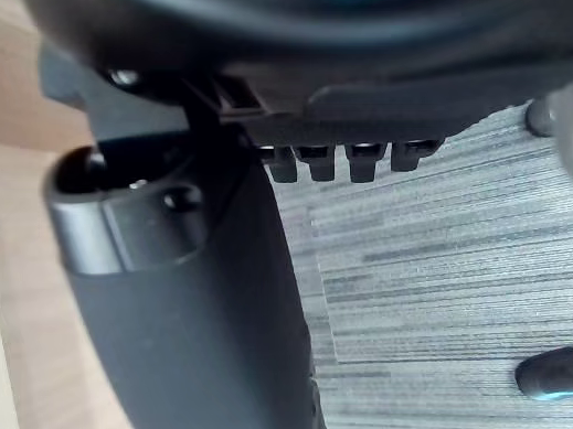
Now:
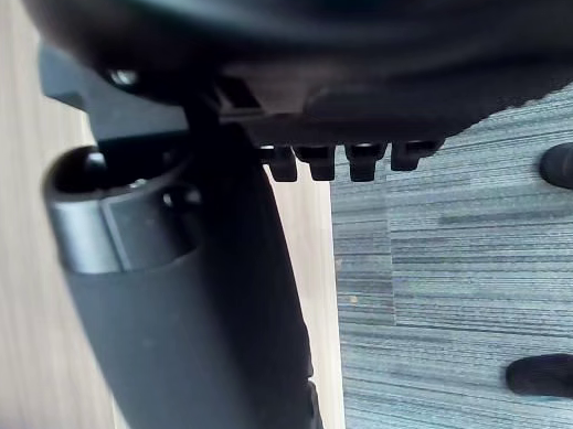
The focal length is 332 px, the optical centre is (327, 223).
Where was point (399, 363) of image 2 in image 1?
[345, 401]
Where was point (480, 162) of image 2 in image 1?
[390, 202]
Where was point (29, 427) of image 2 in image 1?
out of view
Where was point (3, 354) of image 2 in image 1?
out of view
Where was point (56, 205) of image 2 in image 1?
on the gripper
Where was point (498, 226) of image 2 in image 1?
[413, 260]
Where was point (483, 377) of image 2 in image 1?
[422, 407]
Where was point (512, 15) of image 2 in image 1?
on the gripper
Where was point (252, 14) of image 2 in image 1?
on the gripper
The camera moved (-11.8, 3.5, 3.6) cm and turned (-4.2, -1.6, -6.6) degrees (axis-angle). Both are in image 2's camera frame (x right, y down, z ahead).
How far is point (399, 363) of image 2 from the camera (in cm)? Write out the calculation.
Same point in image 1: (345, 401)
Lens distortion: small
Without the rotation = (345, 401) rotated by (4.2, 1.6, 6.6) degrees = (335, 372)
Disparity in x = 335 - 399 = -64 px
Pixels from centre = 335 - 327 = 8 px
Depth = (focal length * move right - pixels from centre * move ahead) / disparity = (332 * (-11.8) - 8 * 3.6) / (-64) = (-3917.6 - 28.8) / (-64) = -3946.4 / (-64) = 61.7 cm
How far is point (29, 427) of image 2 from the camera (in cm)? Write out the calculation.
Same point in image 1: out of view, so can't triangulate
Depth by eye ≈ 30.3 cm
